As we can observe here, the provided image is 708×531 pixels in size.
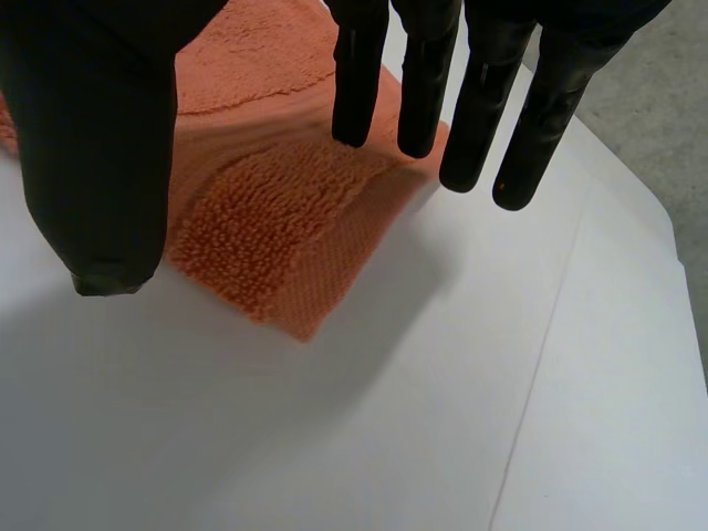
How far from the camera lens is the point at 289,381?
12.7 cm

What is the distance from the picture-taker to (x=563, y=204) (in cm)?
33.3

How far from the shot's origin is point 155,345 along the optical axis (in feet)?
0.366

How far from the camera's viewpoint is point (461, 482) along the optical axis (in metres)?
0.140

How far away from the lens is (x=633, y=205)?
46.0 cm

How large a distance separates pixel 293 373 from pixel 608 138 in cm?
59.0

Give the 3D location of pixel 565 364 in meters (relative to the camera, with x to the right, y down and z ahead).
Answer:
(0.104, 0.049, 0.209)

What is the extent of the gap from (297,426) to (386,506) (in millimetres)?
34

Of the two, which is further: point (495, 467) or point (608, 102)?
point (608, 102)

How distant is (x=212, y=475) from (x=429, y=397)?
78 mm

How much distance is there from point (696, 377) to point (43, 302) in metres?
0.362

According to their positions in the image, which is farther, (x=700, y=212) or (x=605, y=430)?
(x=700, y=212)

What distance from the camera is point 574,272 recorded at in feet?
0.892

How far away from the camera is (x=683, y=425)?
240 millimetres

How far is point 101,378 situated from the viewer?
3.96 inches

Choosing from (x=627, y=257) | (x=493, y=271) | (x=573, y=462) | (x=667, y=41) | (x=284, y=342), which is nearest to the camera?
(x=284, y=342)

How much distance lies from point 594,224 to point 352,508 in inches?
12.47

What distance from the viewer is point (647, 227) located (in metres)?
0.440

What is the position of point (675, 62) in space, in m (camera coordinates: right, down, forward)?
(0.372, -0.228, 0.494)

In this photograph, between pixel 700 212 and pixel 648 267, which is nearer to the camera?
pixel 648 267

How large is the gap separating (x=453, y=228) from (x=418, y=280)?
5.2cm

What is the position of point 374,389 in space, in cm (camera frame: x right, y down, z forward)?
(0.8, 4.1, 14.1)

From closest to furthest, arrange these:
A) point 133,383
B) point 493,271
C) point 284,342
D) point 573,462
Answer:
point 133,383, point 284,342, point 573,462, point 493,271
